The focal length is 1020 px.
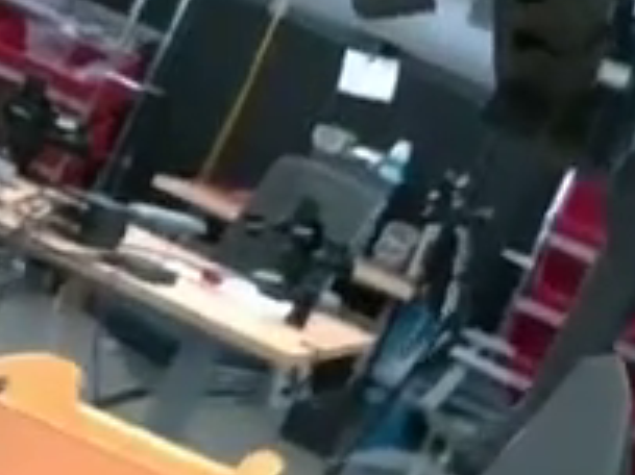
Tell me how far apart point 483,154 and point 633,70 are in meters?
4.474

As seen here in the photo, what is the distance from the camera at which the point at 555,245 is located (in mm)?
4429

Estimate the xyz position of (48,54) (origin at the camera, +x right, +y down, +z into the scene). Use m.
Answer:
(-1.177, -0.836, 5.012)

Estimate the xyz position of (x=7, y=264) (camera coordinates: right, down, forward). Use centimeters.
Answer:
(-59.2, 5.2, 220.8)

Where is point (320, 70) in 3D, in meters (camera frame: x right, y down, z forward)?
(0.038, -0.817, 5.068)

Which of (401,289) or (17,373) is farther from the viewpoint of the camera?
(401,289)

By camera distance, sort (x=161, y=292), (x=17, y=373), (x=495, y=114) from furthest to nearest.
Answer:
(x=161, y=292), (x=17, y=373), (x=495, y=114)

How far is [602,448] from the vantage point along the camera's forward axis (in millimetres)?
78

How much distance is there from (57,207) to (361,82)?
2951mm

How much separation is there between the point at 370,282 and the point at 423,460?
83.3cm

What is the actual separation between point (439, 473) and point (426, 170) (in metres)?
1.639

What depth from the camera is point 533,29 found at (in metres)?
0.429

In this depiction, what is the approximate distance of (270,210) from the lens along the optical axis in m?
2.744

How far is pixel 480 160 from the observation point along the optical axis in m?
4.922

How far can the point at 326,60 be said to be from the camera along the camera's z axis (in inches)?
199.55

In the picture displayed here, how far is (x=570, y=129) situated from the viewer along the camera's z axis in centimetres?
51.5

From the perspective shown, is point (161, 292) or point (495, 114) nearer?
point (495, 114)

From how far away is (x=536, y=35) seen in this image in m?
0.437

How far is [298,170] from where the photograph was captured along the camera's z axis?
302.2 cm

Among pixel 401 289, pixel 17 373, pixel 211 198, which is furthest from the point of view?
pixel 211 198

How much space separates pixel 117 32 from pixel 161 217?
2.227 meters

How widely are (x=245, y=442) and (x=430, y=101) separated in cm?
202.5

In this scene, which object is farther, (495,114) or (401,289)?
(401,289)
